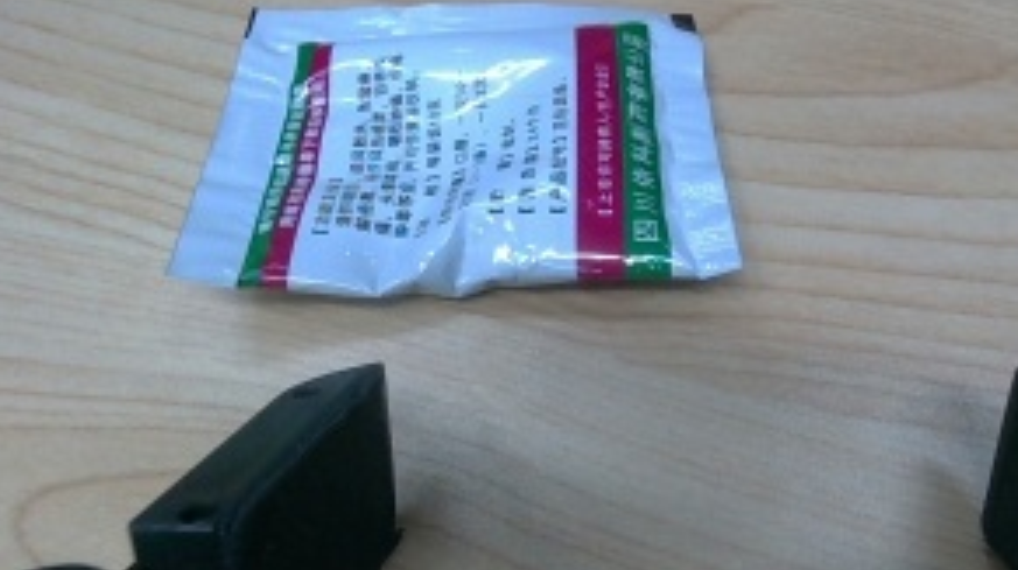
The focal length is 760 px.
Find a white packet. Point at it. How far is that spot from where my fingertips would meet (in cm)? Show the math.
Where the fingertips would meet: pixel (674, 435), depth ≈ 11.2 cm
White packet: pixel (463, 152), depth ≈ 12.3 cm
Ahead = object depth − fingertip depth = 12.3 − 11.2 = 1.1 cm
Right of the fingertips ≈ -3.3 cm
Down from the fingertips ≈ -4.5 cm
Straight-line distance = √(ahead² + right² + down²) = √(1.1² + (-3.3)² + (-4.5)²) = 5.7 cm
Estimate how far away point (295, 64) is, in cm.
13.4
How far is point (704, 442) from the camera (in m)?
0.106
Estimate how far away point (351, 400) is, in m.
0.079
